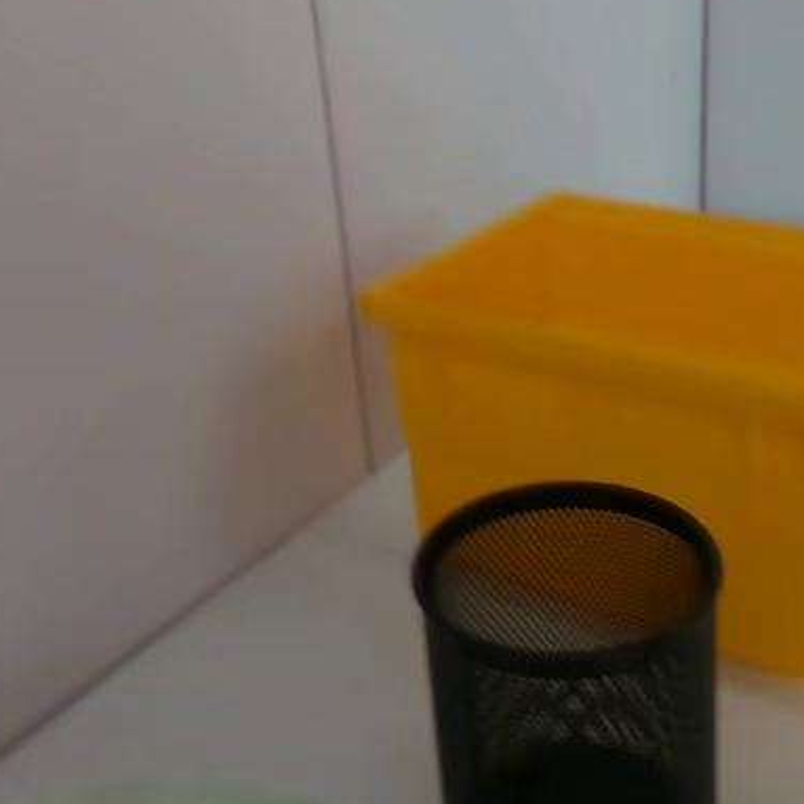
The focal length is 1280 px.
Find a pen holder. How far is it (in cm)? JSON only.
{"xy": [569, 710], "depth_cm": 31.9}
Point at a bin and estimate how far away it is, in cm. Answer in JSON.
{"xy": [718, 457], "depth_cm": 42.0}
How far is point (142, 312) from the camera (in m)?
0.459
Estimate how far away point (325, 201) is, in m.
0.539
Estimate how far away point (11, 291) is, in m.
0.410
